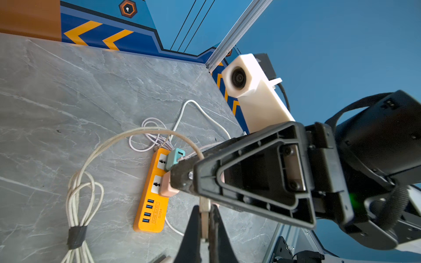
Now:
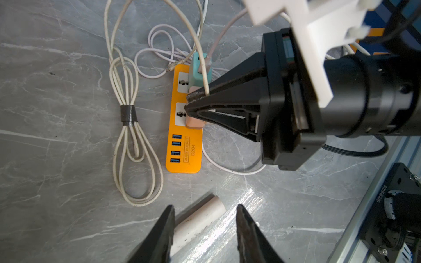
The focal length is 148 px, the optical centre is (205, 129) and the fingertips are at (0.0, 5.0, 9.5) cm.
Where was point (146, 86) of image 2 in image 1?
[132, 156]
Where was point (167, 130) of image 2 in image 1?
[143, 194]
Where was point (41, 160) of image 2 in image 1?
[19, 208]
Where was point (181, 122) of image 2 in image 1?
[156, 190]
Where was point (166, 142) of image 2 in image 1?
[140, 204]
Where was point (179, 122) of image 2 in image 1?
[154, 190]
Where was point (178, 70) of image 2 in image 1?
[160, 152]
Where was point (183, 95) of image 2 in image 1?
[160, 170]
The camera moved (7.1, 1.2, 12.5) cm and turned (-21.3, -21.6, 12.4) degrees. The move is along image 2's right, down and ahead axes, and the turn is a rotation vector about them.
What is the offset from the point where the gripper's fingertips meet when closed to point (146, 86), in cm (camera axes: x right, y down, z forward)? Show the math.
Same point in image 1: (132, 156)
Lens distortion: small
With the camera's turn undone = (132, 156) rotated by (21.3, 21.6, -12.4) degrees = (194, 108)
Disparity in x = 194 - 146 = 48 px
Pixels from centre = 194 - 205 = -11 px
Depth = (focal length * move right - pixels from centre * move ahead) / disparity = (148 * 7.1 - (-11) * 12.5) / 48 = (1050.8 - (-137.5)) / 48 = 1188.3 / 48 = 24.8 cm
Right of the camera: about -9.9 cm
Down from the camera: about -6.6 cm
From the fingertips = (right, down, depth) - fingertips = (-9.9, -6.6, 24.8) - (0.0, 5.0, 9.5) = (-9.9, -11.6, 15.3) cm
Between the fingers? no
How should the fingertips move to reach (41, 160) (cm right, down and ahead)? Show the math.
Same point in image 1: (19, 208)
Lens distortion: small
With the camera's turn undone = (19, 208) rotated by (21.3, 21.6, -12.4) degrees = (139, 155)
Disparity in x = 139 - 41 = 98 px
Pixels from centre = 139 - 205 = -66 px
Depth = (focal length * move right - pixels from centre * move ahead) / disparity = (148 * 7.1 - (-66) * 12.5) / 98 = (1050.8 - (-825)) / 98 = 1875.8 / 98 = 19.1 cm
Right of the camera: about -21.4 cm
Down from the camera: about 3.9 cm
From the fingertips = (right, down, depth) - fingertips = (-21.4, 3.9, 19.1) - (0.0, 5.0, 9.5) = (-21.4, -1.1, 9.6) cm
Between the fingers? no
